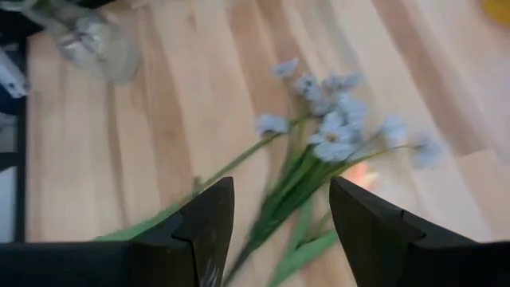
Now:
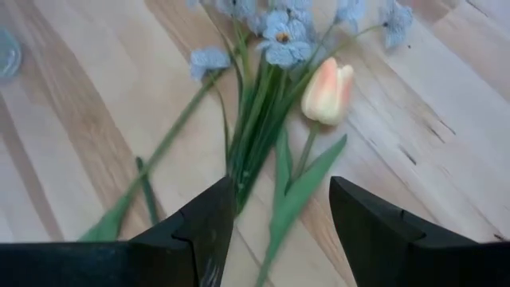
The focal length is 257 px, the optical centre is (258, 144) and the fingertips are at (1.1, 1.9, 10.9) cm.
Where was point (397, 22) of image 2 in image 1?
[429, 149]
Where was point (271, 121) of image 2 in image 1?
[302, 193]
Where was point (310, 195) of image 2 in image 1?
[312, 259]
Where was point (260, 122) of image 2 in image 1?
[294, 190]
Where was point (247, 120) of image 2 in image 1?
[286, 185]
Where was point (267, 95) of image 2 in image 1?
[306, 171]
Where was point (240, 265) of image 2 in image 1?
out of view
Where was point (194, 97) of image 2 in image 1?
[252, 146]
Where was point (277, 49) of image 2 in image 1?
[324, 146]
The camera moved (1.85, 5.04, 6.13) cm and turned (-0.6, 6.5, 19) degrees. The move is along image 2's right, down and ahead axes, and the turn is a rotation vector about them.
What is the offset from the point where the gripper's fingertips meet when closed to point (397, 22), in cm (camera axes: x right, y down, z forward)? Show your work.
Match in image 1: (429, 149)
Lens distortion: small
Corrected for the turn = (429, 149) rotated by (0.6, -6.5, -19) degrees = (383, 98)
Shift in y = 98 − 22 = 76 px
Pixels from centre = 98 − 144 = -46 px
Depth = (focal length × move down − pixels from centre × move ahead) / shift = (257 × 5.04 − (-46) × 6.13) / 76 = (1295.28 − (-281.98)) / 76 = 1577.26 / 76 = 20.8 cm
Right of the camera ≈ 11.4 cm
Down from the camera ≈ -10.0 cm
From the fingertips = (right, down, depth) − fingertips = (11.4, -10.0, 20.8) − (1.1, 1.9, 10.9) = (10.3, -11.9, 9.9) cm
Between the fingers? no
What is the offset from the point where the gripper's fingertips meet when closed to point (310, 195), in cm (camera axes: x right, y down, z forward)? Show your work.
Match in image 1: (312, 259)
Lens distortion: small
Corrected for the turn = (312, 259) rotated by (0.6, -6.5, -19) degrees = (315, 235)
Shift in y = 235 − 195 = 40 px
Pixels from centre = 235 − 144 = 91 px
Depth = (focal length × move down − pixels from centre × move ahead) / shift = (257 × 5.04 − 91 × 6.13) / 40 = (1295.28 − 557.83) / 40 = 737.45 / 40 = 18.4 cm
Right of the camera = (x − centre x) × depth / focal length = (310 − 258) × 18.4 / 257 = 3.7 cm
Down from the camera = (y − centre y) × depth / focal length = (195 − 144) × 18.4 / 257 = 3.7 cm
From the fingertips = (right, down, depth) − fingertips = (3.7, 3.7, 18.4) − (1.1, 1.9, 10.9) = (2.6, 1.8, 7.5) cm
Between the fingers? no
